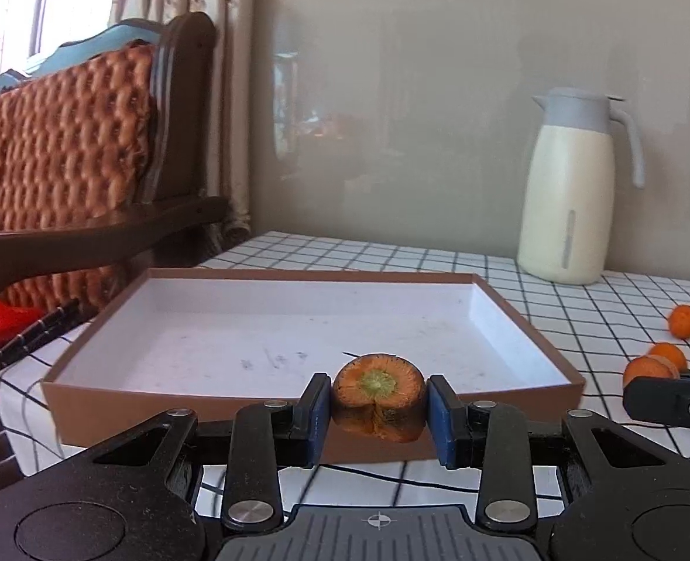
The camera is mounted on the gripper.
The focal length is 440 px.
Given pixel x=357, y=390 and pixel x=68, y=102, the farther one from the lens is pixel x=68, y=102.
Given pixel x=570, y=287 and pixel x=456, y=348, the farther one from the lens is pixel x=570, y=287.
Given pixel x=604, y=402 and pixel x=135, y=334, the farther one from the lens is pixel x=135, y=334.
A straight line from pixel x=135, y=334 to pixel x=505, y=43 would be sixty-six centimetres long.
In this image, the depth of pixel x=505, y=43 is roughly fifty-nine centimetres.
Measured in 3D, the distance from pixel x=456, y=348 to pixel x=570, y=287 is twenty-seven centimetres.
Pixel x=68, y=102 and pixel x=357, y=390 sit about eighty-three centimetres from each other.
